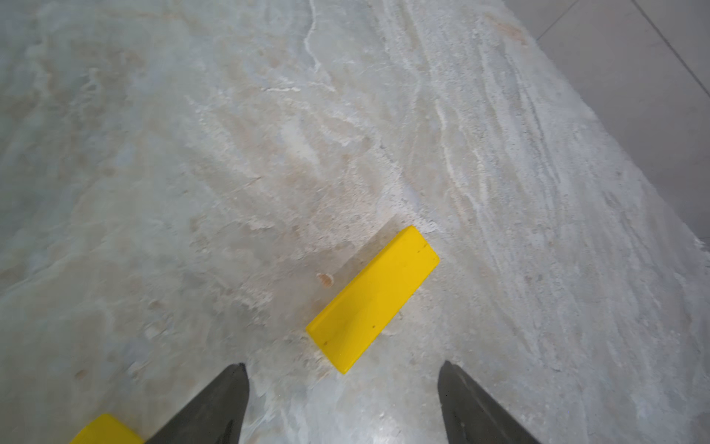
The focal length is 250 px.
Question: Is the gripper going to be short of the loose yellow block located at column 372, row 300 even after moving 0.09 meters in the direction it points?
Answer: no

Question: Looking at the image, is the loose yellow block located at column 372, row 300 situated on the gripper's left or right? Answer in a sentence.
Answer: The lateral correction needed for the loose yellow block located at column 372, row 300 is to the right.

